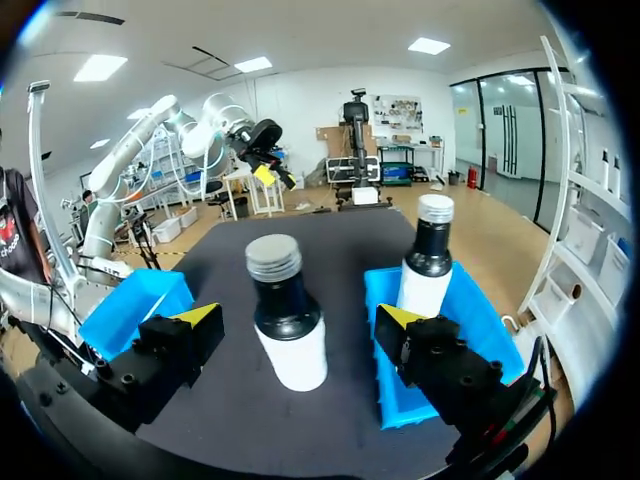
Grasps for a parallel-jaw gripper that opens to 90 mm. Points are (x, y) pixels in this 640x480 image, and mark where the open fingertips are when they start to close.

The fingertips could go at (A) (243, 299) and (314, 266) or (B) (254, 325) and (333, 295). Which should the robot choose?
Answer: A

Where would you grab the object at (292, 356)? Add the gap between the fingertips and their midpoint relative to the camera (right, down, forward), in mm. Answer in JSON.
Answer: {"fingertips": [[240, 292], [316, 275]], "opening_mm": 62, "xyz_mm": [-23, 39, 160]}

